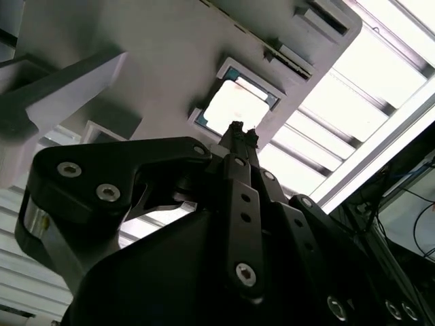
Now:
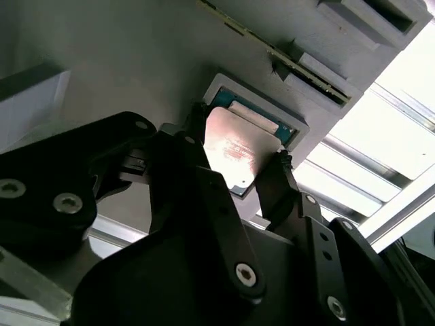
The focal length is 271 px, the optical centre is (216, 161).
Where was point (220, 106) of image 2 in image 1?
[229, 79]
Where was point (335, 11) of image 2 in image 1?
[304, 20]
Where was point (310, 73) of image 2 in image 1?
[286, 58]
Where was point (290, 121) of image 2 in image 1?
[275, 92]
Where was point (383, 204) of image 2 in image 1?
[343, 161]
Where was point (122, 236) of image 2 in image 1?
hidden
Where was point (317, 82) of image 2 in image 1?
[291, 64]
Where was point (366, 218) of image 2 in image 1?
[331, 172]
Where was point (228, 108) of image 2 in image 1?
[234, 81]
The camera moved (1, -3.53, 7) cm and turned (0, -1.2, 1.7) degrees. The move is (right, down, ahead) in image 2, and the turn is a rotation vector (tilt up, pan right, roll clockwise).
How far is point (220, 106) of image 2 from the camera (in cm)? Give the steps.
Match in image 1: (229, 79)
Lens distortion: small
With the camera's turn undone = (229, 79) rotated by (0, 1.2, -1.7) degrees = (232, 78)
Shift in y = 78 - 106 = -28 px
Pixels from centre = 78 - 161 = -83 px
Depth = (focal length * move down - pixels from centre * move ahead) / shift = (271 * (-3.53) - (-83) * 7) / (-28) = (-956.63 - (-581)) / (-28) = -375.63 / (-28) = 13.4 cm
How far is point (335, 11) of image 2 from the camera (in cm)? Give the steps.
Match in image 1: (304, 20)
Lens distortion: small
With the camera's turn undone = (304, 20) rotated by (0, 1.2, -1.7) degrees = (306, 16)
Shift in x = 306 - 335 = -29 px
Pixels from centre = 306 - 216 = 90 px
Depth = (focal length * move right - pixels from centre * move ahead) / shift = (271 * 1 - 90 * 7) / (-29) = (271 - 630) / (-29) = -359 / (-29) = 12.4 cm
